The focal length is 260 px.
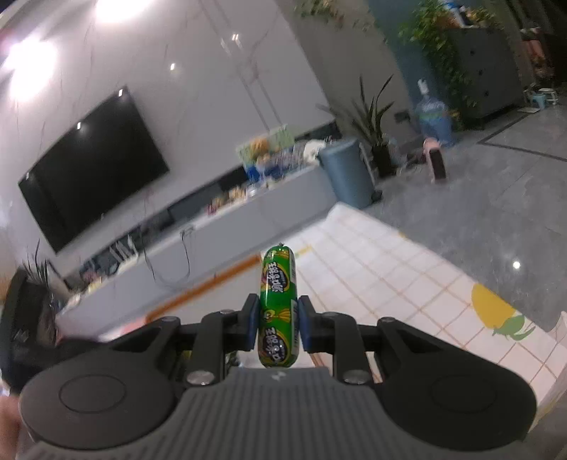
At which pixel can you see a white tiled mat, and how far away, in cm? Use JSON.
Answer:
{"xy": [389, 268], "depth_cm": 40.0}

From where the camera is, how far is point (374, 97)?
1.66 m

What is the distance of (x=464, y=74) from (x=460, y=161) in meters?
0.95

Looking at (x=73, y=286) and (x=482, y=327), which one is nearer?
(x=482, y=327)

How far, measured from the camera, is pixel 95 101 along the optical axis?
1.29 metres

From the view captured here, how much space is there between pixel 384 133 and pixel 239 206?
4.160 ft

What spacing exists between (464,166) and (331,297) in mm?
1531

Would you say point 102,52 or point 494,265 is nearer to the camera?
point 494,265

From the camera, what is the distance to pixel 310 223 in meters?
1.63

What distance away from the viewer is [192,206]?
1.75 m

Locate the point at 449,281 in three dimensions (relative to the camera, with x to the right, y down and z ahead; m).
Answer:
(0.238, 0.061, 0.311)

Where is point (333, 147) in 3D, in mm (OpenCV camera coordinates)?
(305, -511, 1406)

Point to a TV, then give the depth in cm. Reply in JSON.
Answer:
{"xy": [92, 170], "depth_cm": 138.3}

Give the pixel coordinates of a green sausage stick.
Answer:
[278,304]

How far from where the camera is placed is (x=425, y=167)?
155.0 centimetres

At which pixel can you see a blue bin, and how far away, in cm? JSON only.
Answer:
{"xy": [349, 173], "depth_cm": 139.4}

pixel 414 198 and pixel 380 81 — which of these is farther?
pixel 380 81

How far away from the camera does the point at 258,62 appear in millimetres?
1474

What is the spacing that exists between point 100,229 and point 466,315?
6.744ft

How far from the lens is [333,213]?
2.165 ft

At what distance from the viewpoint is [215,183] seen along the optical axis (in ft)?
5.66
